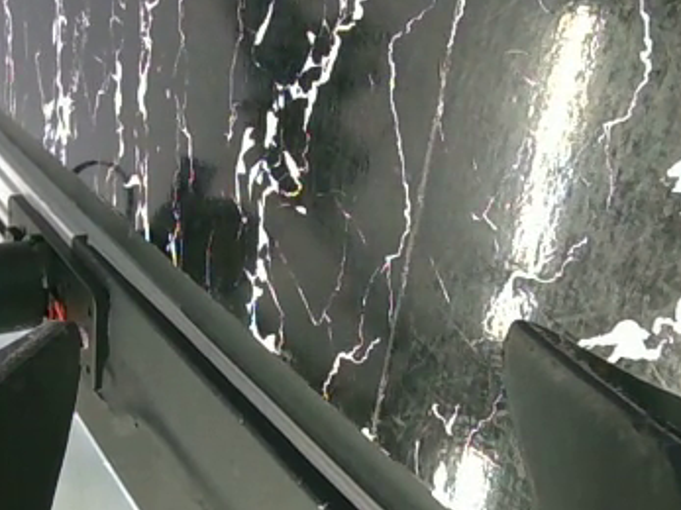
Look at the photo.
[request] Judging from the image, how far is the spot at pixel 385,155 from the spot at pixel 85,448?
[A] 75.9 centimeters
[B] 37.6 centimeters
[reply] B
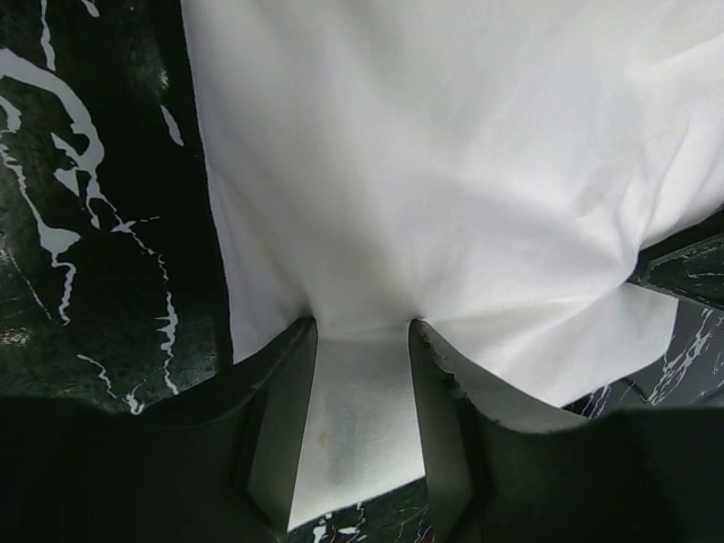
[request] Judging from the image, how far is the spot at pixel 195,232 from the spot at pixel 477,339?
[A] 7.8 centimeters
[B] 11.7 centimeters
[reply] B
